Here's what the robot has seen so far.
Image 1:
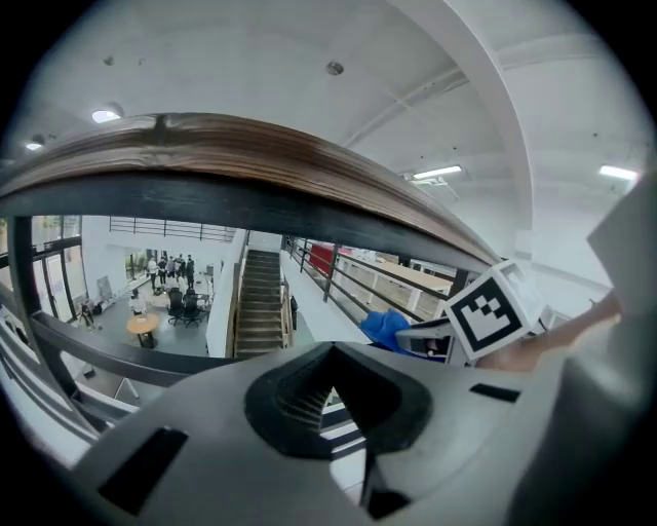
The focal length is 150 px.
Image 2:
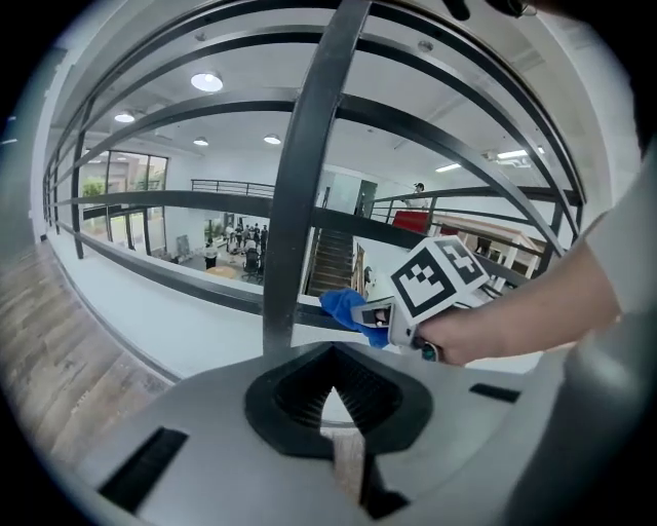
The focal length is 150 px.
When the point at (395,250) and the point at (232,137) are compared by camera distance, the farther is the point at (232,137).
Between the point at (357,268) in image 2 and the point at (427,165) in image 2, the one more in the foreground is the point at (357,268) in image 2.
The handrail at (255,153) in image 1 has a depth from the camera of 0.15 m.
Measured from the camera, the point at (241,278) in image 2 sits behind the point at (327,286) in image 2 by 1.53 m.
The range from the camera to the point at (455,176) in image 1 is 3.10 m.
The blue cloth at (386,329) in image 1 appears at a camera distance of 0.25 m.
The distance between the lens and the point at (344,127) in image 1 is 2.97 m.
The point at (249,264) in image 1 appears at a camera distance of 5.00 m.
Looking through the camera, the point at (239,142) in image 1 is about 0.15 m away.
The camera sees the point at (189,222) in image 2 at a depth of 5.82 m.
